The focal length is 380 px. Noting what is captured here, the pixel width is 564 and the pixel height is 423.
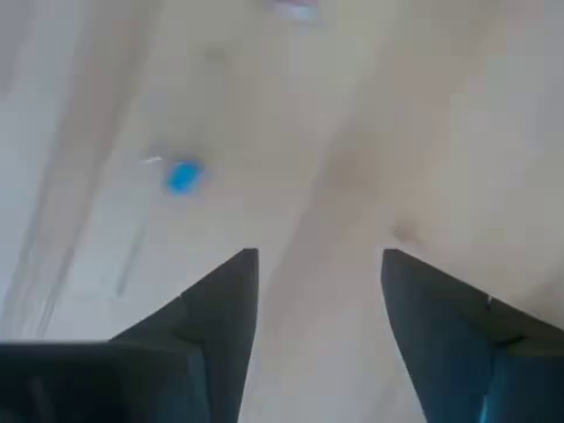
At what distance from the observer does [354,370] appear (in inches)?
8.07

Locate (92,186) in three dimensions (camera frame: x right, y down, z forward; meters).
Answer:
(-0.085, -0.011, 0.169)

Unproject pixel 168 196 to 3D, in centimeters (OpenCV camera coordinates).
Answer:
(-5.2, -0.7, 17.3)

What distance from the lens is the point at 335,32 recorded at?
162 mm

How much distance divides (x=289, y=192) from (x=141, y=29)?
0.303 feet

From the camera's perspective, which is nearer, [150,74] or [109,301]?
[150,74]

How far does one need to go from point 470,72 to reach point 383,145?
0.051 m

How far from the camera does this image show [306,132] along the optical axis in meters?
0.171

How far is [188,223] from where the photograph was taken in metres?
0.177

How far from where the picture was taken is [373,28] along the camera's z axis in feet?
0.536

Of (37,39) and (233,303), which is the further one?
(37,39)

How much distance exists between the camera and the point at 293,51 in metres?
0.163

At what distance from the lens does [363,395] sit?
0.688 feet

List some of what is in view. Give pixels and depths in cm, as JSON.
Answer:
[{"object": "tiny blue clip", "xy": [183, 176], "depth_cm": 17.1}]

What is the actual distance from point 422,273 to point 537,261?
0.149 meters

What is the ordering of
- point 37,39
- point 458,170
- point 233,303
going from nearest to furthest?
point 233,303
point 37,39
point 458,170

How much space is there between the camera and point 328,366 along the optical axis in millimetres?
203

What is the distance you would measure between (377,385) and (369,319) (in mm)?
42
